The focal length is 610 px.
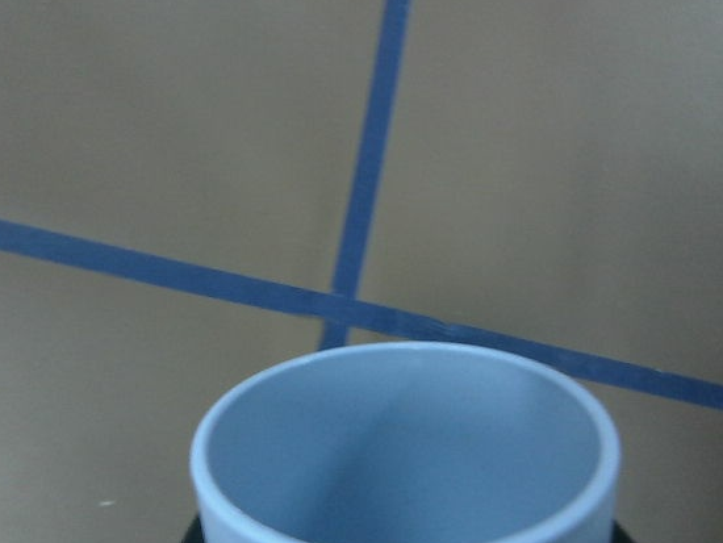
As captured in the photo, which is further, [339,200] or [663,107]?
[663,107]

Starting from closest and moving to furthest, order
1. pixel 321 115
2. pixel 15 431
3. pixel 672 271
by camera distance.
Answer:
1. pixel 15 431
2. pixel 321 115
3. pixel 672 271

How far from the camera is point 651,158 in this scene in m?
0.25

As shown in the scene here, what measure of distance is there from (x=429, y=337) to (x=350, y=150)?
7.5 centimetres

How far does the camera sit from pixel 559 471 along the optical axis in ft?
0.51

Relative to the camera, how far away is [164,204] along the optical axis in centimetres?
21.2

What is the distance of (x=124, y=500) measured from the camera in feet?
0.65

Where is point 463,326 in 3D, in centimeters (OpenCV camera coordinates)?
(3.8, 2.1, 22.8)

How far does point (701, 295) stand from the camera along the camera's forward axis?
9.84 inches

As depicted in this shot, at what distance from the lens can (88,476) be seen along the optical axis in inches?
7.78

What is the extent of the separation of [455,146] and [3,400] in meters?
0.18

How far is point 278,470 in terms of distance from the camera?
14.8cm

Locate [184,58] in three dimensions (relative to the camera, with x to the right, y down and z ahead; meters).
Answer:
(-0.063, -0.076, 0.219)

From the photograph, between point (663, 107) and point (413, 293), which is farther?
point (663, 107)

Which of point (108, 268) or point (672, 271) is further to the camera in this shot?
point (672, 271)

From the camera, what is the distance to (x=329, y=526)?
0.505 feet

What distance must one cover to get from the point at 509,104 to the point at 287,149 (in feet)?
0.29

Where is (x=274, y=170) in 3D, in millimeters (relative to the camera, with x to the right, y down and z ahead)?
(-32, -36, 221)

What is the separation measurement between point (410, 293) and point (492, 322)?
3.3 centimetres

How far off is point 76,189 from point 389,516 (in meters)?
0.15

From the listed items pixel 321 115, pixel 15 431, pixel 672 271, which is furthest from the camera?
pixel 672 271

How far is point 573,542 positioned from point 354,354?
0.07m

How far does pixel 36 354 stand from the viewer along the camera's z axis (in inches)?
7.80
